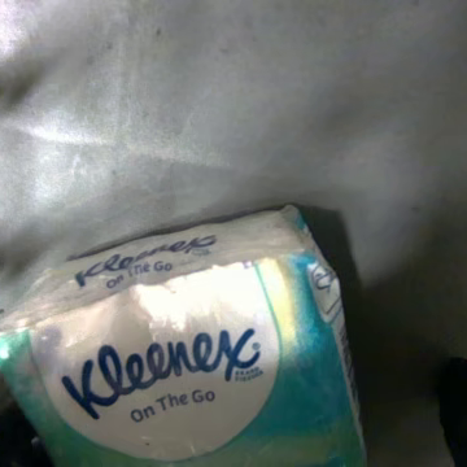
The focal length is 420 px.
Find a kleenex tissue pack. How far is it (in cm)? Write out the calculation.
Pixel: (167, 348)
Opposite edges: (10, 384), (344, 333)
Apparent span = √((344 − 10)² + (384 − 333)²) = 338 px
True span ≈ 5.1 cm
Depth = focal length × true span / apparent span = 420 × 5.1 / 338 = 6.3 cm
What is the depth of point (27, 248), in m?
0.084
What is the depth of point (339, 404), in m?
0.066
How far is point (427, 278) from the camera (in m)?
0.086
